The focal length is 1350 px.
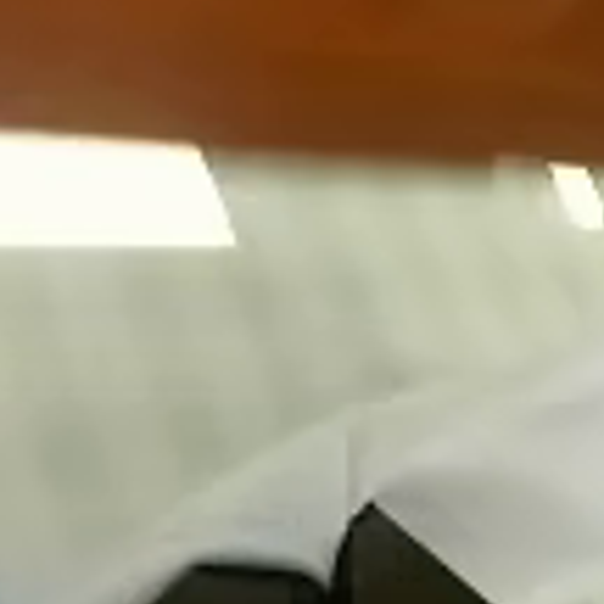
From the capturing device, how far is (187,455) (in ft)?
2.275

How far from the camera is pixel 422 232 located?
90.2cm

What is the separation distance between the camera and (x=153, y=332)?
718 mm

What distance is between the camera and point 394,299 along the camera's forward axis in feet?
2.790

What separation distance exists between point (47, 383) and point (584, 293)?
46.6 cm

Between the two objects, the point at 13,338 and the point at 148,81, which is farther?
the point at 148,81

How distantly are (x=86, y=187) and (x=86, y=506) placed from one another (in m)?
0.186

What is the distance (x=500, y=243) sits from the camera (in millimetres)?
949

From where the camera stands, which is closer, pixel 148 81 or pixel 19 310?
pixel 19 310

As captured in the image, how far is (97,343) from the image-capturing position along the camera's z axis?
2.268 ft

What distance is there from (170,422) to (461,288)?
0.275 m

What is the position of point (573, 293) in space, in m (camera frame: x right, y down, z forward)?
(0.198, -0.006, 0.975)

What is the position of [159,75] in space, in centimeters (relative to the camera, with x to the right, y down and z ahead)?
(-8.7, -13.9, 83.3)

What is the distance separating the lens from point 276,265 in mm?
799

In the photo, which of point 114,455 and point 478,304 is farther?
point 478,304

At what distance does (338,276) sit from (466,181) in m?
0.185

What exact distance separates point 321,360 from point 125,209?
14.3 centimetres

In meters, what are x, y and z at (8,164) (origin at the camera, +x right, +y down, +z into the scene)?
(-0.154, -0.072, 0.712)

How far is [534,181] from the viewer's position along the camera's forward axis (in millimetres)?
1019

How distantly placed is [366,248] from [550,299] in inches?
6.77

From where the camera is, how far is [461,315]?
884 mm
